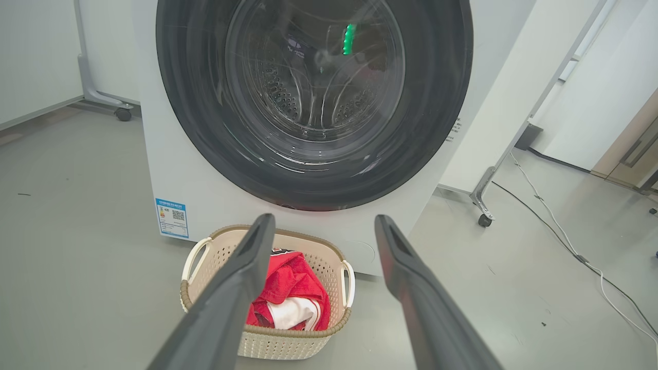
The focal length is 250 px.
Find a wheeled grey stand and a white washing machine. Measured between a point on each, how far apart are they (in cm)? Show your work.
Wheeled grey stand: at (92, 95), depth ≈ 99.9 cm
White washing machine: at (302, 94), depth ≈ 45.5 cm
Offset across the image ≈ 98.0 cm
Depth offset = 99.9 − 45.5 = 54.4 cm
Total distance = √(offset across the image² + depth offset²) = √(98.0² + 54.4²) = 112.1 cm
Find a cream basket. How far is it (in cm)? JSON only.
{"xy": [268, 343], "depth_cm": 39.3}
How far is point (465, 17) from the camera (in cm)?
32.2
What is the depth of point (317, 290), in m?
0.497
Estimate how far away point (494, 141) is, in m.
1.014
